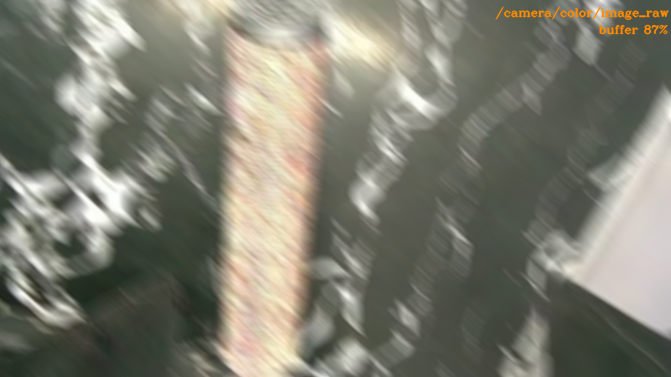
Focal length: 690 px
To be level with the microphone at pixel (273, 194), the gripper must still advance 119 millimeters.
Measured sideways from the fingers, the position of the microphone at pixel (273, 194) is 39 millimeters to the left.
